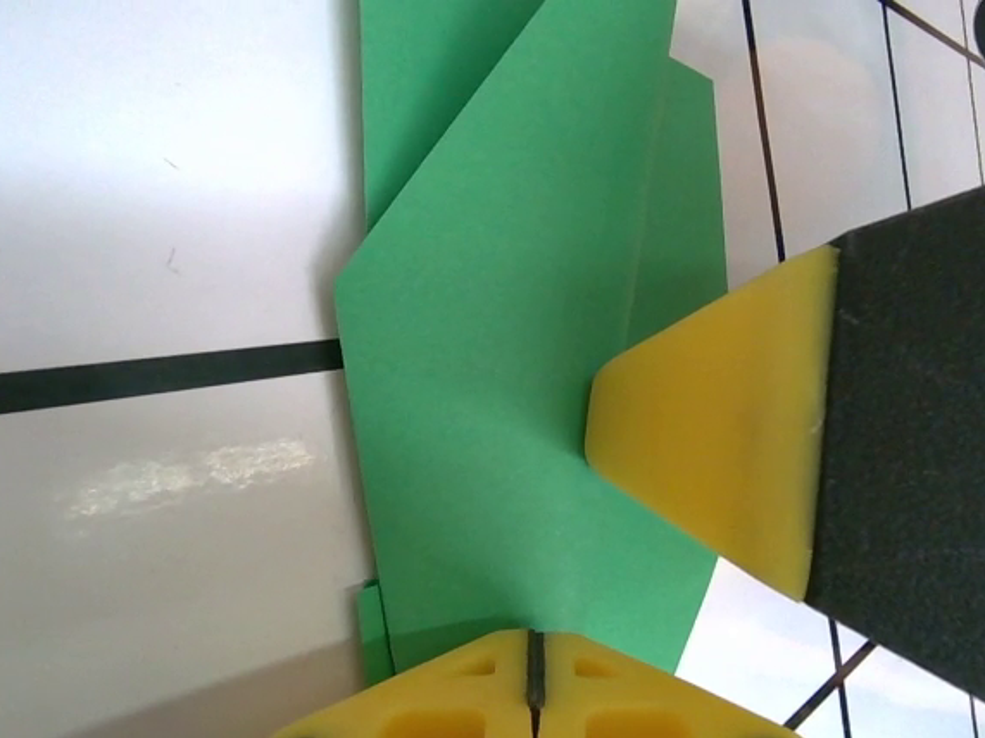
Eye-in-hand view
Input: Find the depth of the green paper at [492, 288]. Use centimetres. Number only.
Output: 9.7
Input: How do I reposition the tool tip sideways and up or down so it's aimed at the green paper at [492, 288] (centimetres)? Number only. Use signs: + is right and down.
Output: (-0.6, -4.6)
